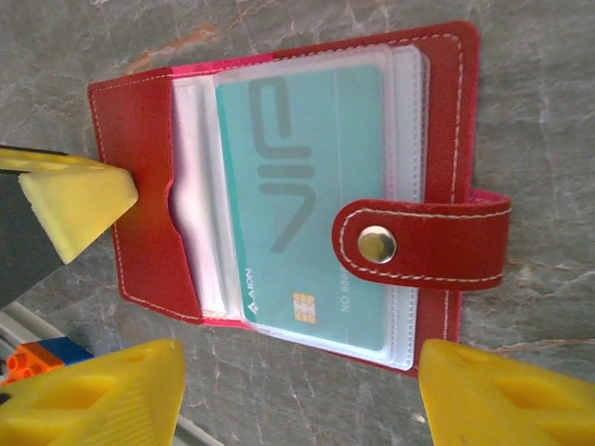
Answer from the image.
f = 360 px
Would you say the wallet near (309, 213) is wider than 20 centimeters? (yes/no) No
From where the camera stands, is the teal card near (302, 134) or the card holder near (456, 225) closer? card holder
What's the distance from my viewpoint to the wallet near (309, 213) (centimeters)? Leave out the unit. 11.3
